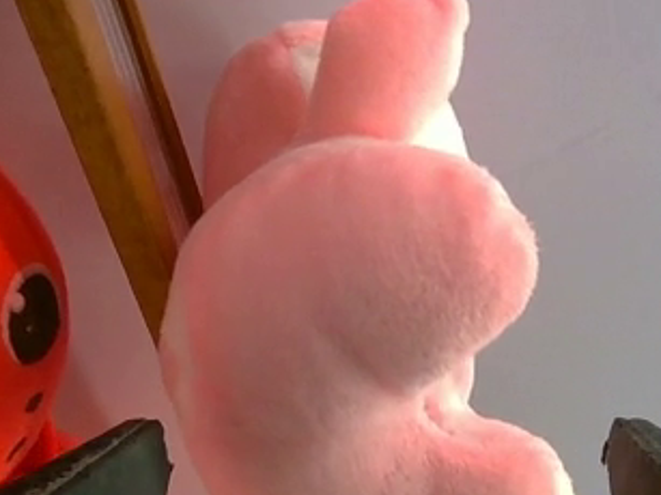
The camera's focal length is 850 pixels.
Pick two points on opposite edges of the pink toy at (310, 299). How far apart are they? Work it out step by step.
Actual span ≈ 7.0 cm
Endpoints: (165, 322), (535, 266)
Span in the image = √((535 - 165)² + (322 - 266)²) = 374 px
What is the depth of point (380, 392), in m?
0.149
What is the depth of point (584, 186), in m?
0.361
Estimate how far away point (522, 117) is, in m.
0.341
